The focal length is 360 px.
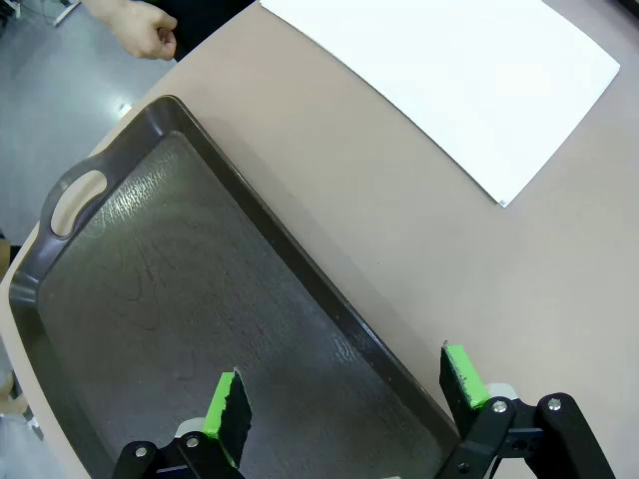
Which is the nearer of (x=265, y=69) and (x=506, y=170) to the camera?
(x=506, y=170)

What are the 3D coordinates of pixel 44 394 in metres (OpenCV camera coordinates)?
(-0.252, 0.138, 0.242)

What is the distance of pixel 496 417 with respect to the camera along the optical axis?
77mm

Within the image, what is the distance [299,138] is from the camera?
0.864 ft

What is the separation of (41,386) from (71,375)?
1.37 inches

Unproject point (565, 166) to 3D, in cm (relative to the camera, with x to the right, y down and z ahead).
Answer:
(18.6, -5.9, 22.4)

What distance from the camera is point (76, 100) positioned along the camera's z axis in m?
1.444

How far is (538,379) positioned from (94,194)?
392 mm

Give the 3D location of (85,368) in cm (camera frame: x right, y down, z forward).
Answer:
(-20.7, 11.0, 26.1)

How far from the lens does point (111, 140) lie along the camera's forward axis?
0.966 ft

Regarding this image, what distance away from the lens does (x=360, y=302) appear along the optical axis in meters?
0.236

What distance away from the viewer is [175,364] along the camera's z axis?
0.247 metres

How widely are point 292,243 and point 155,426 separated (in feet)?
0.601

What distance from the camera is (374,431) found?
21.6 cm

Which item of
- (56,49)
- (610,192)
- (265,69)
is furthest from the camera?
(56,49)

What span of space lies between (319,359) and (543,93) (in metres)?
0.269

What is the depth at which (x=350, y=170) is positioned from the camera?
0.827ft

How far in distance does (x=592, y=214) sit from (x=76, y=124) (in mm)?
1910

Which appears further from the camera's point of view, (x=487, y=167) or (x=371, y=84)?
(x=371, y=84)

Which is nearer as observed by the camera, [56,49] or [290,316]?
[290,316]

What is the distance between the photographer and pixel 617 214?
0.691ft

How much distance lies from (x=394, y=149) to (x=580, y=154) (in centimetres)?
15.1

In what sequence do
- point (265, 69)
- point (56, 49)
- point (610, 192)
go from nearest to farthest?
point (610, 192) < point (265, 69) < point (56, 49)
